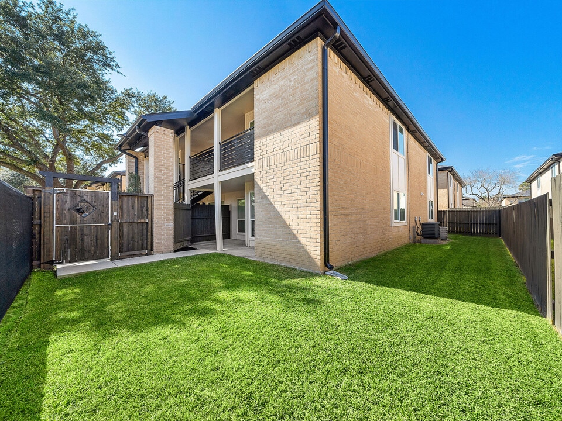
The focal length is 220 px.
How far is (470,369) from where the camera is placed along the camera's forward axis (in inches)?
75.8

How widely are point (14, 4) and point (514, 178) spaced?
5344cm

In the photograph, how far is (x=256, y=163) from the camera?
671 centimetres

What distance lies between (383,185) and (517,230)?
13.0 feet

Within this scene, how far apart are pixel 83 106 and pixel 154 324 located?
623 inches

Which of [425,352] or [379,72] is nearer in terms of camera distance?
[425,352]

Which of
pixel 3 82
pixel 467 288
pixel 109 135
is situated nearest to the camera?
pixel 467 288

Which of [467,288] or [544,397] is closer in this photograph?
[544,397]

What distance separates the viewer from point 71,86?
38.6 ft

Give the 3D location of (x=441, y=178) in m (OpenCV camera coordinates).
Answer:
(16.04, -3.19, 20.82)

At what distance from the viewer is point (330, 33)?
5.12 m

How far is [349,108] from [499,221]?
14499mm

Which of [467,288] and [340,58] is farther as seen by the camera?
[340,58]

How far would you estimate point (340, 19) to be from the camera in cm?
493

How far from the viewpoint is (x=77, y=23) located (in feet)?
41.6

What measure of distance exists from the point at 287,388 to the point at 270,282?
2688mm

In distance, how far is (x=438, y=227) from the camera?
10524 mm

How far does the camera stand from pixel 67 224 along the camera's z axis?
6.22 m

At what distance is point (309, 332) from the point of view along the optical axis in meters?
2.61

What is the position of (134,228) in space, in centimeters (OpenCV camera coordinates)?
(-482, 61, 746)

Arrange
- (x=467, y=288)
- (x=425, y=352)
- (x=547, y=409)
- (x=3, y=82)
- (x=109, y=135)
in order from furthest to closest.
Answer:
(x=109, y=135) → (x=3, y=82) → (x=467, y=288) → (x=425, y=352) → (x=547, y=409)

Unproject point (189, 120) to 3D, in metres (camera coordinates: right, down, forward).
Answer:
(-3.80, -3.77, 9.30)

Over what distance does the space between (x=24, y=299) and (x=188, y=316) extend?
3140 mm
